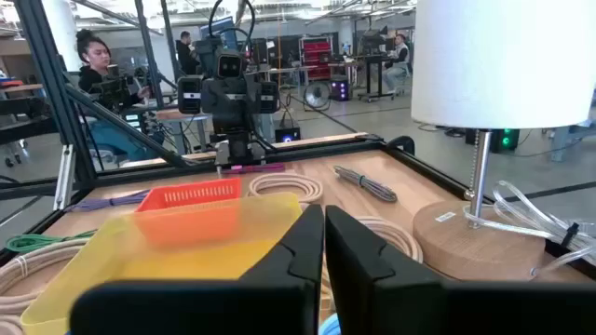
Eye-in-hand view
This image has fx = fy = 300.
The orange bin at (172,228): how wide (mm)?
141
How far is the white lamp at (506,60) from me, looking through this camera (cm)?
25.1
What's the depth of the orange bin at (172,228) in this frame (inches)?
16.8
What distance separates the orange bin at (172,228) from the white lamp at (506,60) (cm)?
43.0
